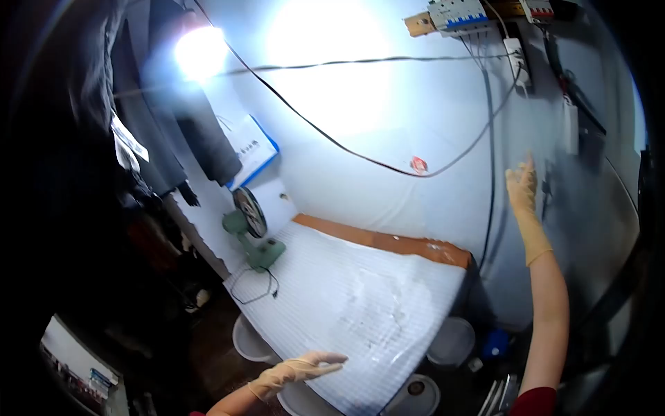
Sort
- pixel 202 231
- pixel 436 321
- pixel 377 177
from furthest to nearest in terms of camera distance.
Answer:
1. pixel 202 231
2. pixel 377 177
3. pixel 436 321

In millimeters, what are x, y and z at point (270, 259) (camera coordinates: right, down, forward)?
(-368, 370, 1248)

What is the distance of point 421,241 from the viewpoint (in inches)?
36.81

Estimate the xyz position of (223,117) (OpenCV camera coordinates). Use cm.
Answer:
(-66.9, -51.4, 114.8)

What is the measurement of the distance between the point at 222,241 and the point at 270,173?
1.822 feet

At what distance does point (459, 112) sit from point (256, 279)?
1.259 m

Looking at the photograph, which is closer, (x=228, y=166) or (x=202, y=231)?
(x=228, y=166)

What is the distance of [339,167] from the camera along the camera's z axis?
1062 mm

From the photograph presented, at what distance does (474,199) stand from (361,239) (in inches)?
29.13

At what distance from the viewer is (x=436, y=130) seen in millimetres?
561

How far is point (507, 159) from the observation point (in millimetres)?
460

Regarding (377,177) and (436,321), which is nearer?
(436,321)

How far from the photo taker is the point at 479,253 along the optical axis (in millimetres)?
701

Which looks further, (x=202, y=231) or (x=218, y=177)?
(x=202, y=231)

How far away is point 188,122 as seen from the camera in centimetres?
70.9

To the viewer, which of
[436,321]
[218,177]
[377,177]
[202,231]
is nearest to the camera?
[436,321]

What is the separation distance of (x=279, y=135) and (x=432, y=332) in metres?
1.255

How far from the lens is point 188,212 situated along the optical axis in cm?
110.0

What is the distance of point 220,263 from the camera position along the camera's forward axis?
49.97 inches

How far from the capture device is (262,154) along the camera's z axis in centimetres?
121.2

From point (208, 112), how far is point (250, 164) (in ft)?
2.110

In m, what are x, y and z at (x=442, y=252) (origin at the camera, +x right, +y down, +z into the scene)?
(0.491, 0.230, 0.821)

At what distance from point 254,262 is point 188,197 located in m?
0.637
